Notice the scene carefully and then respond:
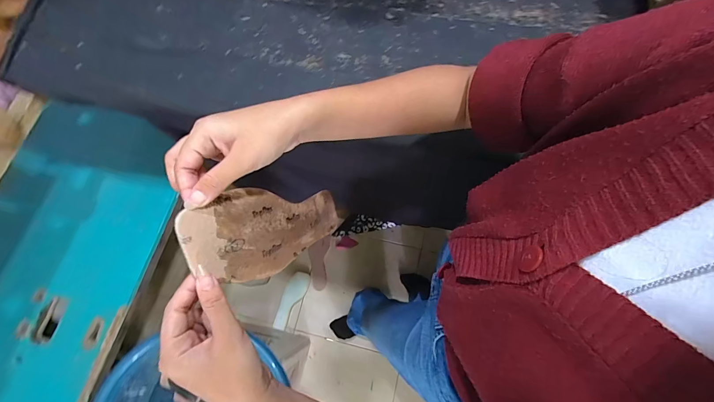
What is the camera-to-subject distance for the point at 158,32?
1.751ft

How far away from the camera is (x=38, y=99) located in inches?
21.38

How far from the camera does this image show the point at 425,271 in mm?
1259

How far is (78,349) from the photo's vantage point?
2.167 feet

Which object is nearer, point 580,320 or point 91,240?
point 580,320

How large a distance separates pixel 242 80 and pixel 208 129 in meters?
0.282

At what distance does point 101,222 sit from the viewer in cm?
71.9

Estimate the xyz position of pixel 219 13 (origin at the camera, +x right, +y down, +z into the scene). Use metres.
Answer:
(-0.227, -0.309, 0.542)

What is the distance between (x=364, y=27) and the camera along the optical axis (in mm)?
512

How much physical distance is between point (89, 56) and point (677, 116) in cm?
71.4

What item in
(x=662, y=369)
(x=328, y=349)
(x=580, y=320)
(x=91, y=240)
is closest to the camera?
(x=662, y=369)

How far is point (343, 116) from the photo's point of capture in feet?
0.953

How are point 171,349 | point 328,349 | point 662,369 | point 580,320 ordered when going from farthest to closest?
1. point 328,349
2. point 171,349
3. point 580,320
4. point 662,369

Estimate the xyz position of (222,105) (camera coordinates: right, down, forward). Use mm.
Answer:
(-198, -139, 480)

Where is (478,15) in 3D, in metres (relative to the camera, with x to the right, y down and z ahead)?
(0.204, -0.312, 0.552)

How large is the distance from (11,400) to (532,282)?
96.7 cm

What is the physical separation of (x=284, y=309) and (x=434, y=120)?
3.528ft

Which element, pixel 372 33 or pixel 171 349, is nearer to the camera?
pixel 171 349

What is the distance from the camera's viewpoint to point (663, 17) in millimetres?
205

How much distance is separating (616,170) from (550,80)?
0.097 m

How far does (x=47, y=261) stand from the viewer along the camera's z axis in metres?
0.699

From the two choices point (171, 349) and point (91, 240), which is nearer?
point (171, 349)

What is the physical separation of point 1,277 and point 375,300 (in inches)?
34.26
